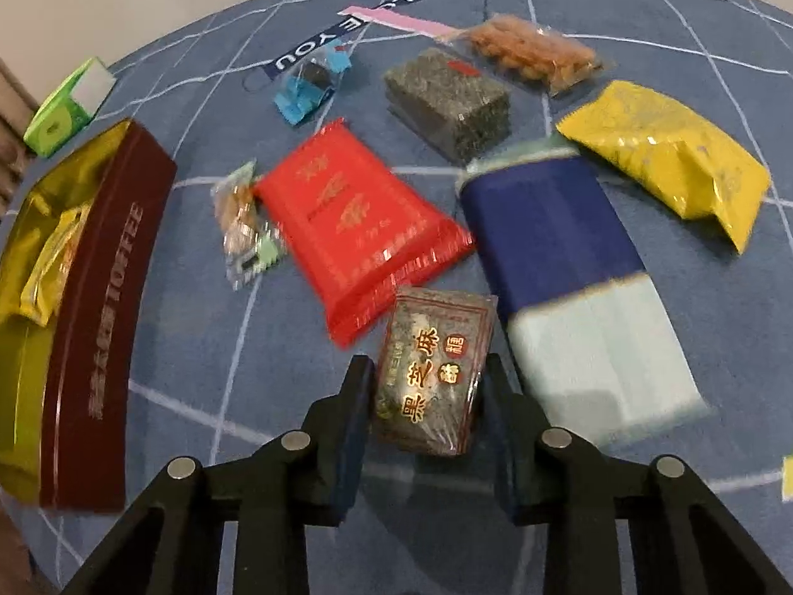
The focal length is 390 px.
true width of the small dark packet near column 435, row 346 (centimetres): 3
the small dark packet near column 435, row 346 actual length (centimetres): 5
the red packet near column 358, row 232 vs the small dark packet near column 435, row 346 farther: red packet
